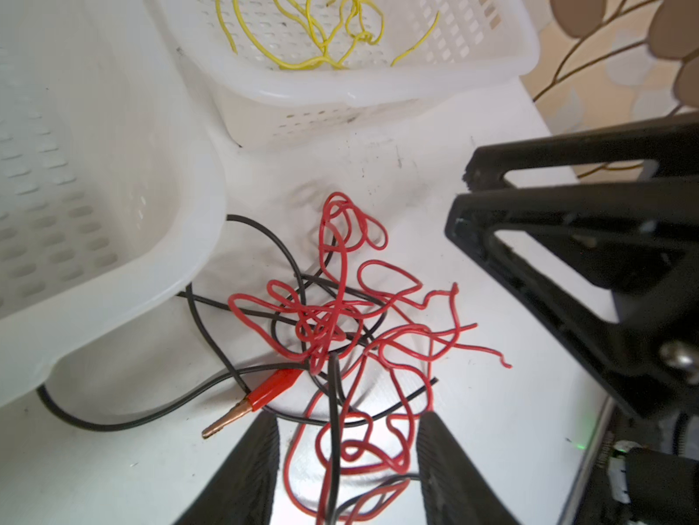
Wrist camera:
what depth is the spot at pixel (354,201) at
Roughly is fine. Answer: about 25 centimetres
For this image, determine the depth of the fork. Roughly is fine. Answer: I can't spot any fork.
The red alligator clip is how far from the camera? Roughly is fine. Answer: about 18 centimetres
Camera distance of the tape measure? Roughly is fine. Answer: I can't tell, because I don't see any tape measure.
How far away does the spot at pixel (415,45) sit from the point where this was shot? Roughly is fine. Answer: about 28 centimetres
